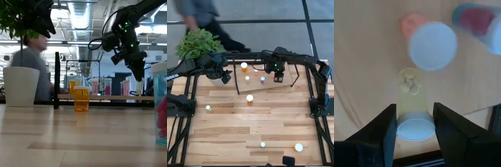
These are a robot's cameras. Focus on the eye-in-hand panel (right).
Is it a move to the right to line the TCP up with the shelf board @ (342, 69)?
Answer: No.
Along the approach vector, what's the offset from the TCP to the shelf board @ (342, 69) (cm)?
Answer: 9.5 centimetres ahead.
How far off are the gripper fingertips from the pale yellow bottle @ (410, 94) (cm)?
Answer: 1.3 centimetres in a straight line.
